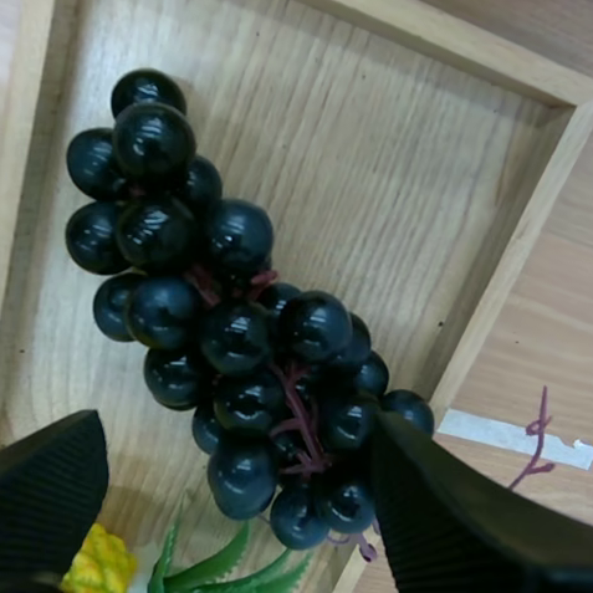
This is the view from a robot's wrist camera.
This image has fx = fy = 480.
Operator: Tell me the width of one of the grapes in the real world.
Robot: 1.9cm.
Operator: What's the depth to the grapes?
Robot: 12.4cm.
